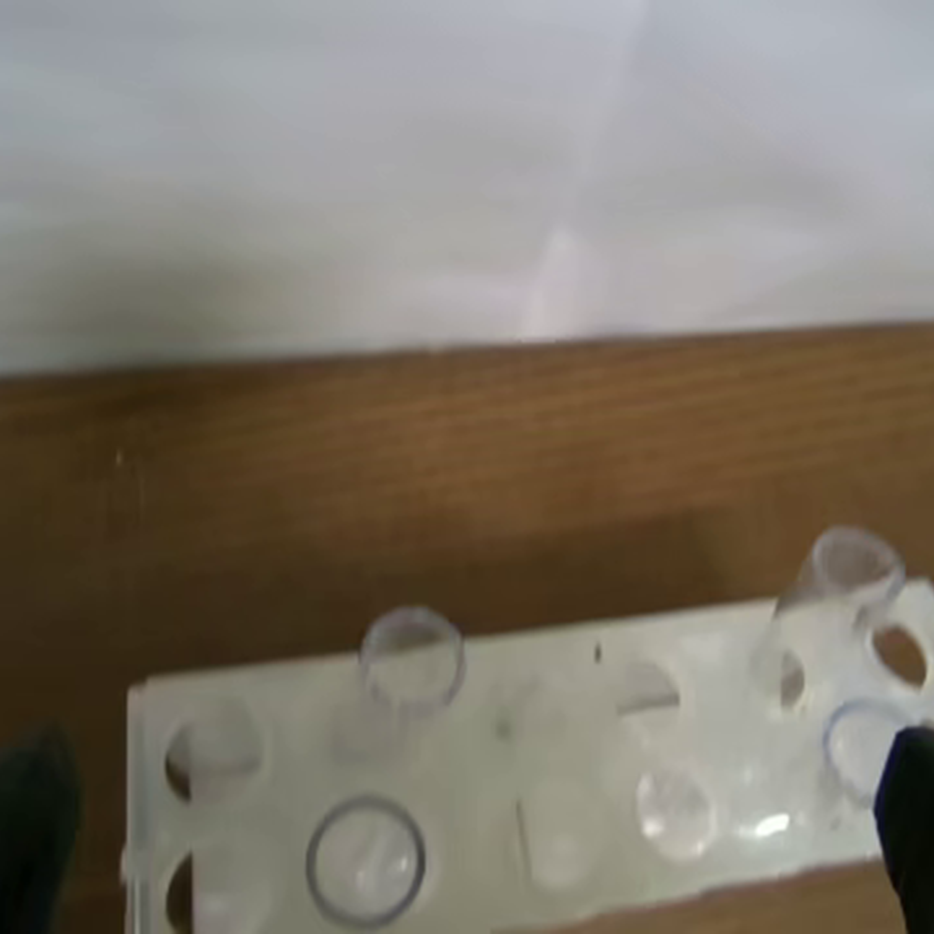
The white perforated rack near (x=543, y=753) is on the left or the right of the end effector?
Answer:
right
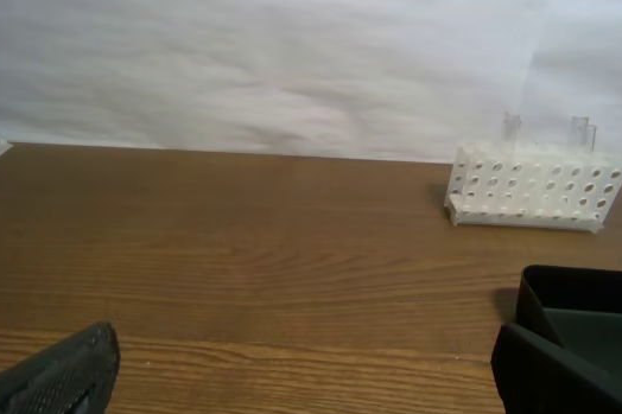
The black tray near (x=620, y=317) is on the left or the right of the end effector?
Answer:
right
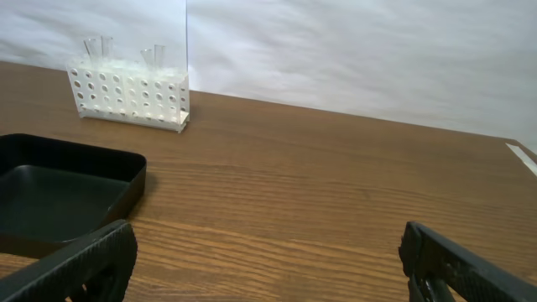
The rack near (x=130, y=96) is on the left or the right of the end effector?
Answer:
left
